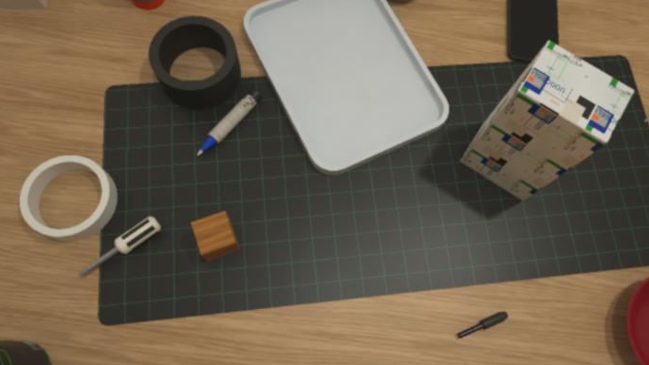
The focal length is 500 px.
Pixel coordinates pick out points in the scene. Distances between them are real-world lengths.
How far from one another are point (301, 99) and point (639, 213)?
0.437 metres

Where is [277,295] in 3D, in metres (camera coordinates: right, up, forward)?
(-0.051, -0.123, 0.545)

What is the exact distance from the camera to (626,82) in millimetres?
649

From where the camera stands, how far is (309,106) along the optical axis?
0.616 m

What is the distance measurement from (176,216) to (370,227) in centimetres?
22.1

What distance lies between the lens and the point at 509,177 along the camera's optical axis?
56.6 centimetres

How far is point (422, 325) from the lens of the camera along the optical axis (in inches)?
21.29

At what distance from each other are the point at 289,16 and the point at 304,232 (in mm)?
288

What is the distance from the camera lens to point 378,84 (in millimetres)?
630

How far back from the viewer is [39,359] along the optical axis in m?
0.494

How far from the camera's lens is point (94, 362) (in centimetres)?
51.8

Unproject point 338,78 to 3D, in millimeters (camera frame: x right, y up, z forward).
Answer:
(18, 131, 630)

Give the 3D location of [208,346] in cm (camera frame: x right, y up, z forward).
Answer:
(-12.2, -17.3, 52.7)

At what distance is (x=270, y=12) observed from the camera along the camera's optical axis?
65.7 centimetres

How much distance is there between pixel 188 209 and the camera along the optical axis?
57.3 cm
